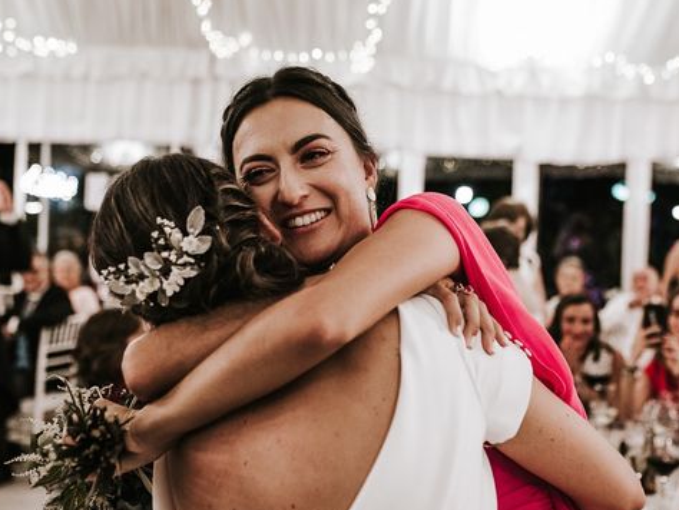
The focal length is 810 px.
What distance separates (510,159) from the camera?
6.43 meters

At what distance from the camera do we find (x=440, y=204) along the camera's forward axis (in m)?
1.17

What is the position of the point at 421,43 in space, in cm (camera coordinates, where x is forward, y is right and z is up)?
(584, 60, 153)

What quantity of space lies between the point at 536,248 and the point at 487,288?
18.5ft

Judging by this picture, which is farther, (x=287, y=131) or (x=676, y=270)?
(x=676, y=270)

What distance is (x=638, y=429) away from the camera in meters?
2.87

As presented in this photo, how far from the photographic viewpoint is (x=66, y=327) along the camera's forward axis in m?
5.69

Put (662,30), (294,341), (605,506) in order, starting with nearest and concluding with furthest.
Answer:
(294,341) < (605,506) < (662,30)

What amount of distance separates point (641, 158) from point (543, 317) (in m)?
1.96

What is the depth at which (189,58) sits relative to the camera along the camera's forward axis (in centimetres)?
601

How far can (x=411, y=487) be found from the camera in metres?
0.92

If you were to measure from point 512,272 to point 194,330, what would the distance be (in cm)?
287

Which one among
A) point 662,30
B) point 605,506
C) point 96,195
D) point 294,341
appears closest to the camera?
point 294,341

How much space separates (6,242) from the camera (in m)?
4.41

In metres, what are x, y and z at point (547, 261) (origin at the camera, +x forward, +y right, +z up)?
(6.69, 1.73, -0.05)

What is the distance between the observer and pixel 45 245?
6753mm

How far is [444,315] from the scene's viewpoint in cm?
104

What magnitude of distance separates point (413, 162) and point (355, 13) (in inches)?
51.6

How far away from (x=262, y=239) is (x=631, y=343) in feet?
15.6

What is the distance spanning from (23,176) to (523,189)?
13.2ft

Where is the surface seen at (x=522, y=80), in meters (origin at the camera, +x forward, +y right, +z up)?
(5.95, 1.35, 1.29)

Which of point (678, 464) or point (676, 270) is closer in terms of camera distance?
point (678, 464)
